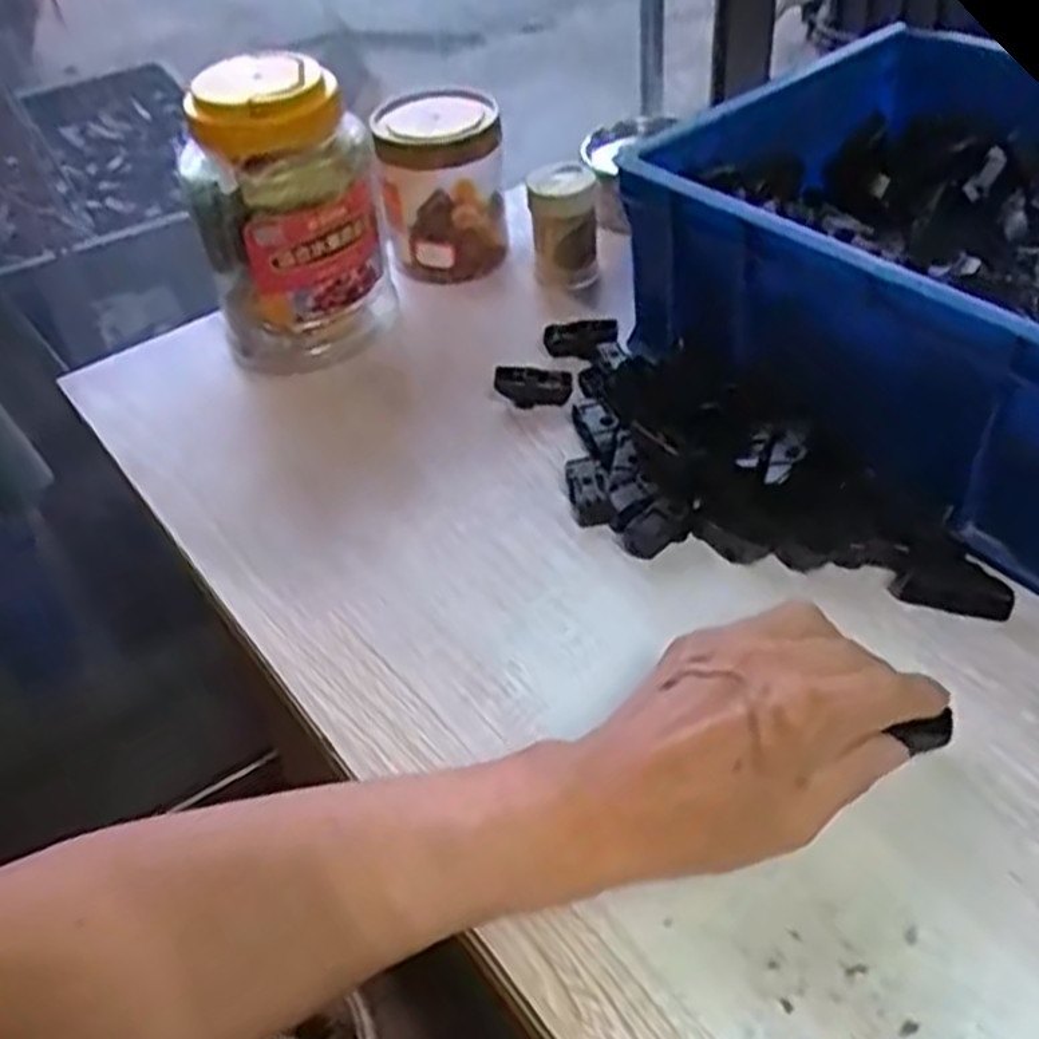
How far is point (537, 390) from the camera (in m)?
0.590
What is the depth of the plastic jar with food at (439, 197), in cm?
69.3
